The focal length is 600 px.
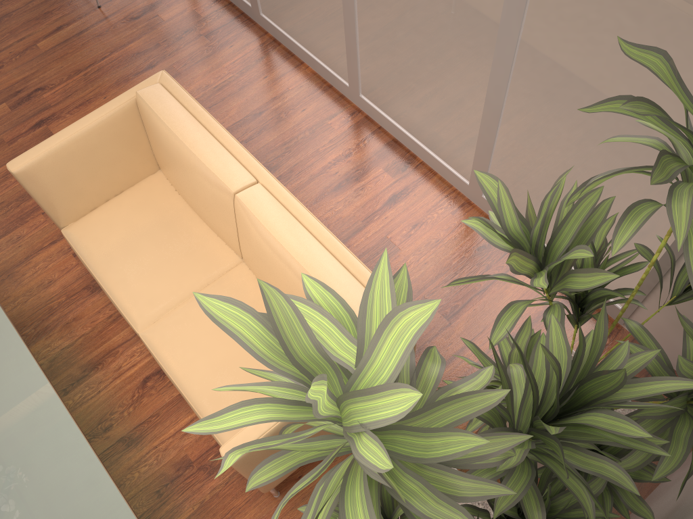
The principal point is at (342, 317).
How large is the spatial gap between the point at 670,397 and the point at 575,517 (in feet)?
1.62

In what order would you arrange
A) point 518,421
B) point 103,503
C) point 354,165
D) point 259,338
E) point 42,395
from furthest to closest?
1. point 354,165
2. point 42,395
3. point 103,503
4. point 518,421
5. point 259,338

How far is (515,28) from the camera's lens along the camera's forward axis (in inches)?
91.0

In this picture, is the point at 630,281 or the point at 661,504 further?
the point at 630,281

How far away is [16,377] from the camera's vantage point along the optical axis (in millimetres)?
2472

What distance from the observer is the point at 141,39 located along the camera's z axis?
415 cm

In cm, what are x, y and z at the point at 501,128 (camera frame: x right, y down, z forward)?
(74, -87, 276)

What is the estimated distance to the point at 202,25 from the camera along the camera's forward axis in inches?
164

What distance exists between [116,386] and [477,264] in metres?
1.98

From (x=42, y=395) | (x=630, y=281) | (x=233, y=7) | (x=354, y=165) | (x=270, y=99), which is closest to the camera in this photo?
(x=42, y=395)

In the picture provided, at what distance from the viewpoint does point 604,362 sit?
1.38m

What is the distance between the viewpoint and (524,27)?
228 centimetres

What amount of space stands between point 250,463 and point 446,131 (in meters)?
2.00

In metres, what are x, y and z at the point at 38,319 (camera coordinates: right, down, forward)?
(-1.64, 0.01, 3.23)

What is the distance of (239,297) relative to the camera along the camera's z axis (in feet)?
8.99

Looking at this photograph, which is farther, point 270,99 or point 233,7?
point 233,7

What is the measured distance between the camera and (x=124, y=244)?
9.47 ft

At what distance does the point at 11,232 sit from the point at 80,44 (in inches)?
61.8

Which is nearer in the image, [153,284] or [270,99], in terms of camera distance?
[153,284]

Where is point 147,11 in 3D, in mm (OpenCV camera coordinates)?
(-1389, -2190, 4275)

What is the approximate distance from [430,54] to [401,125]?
637 mm

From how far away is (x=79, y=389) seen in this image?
9.97 ft

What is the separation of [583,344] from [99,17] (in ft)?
14.0
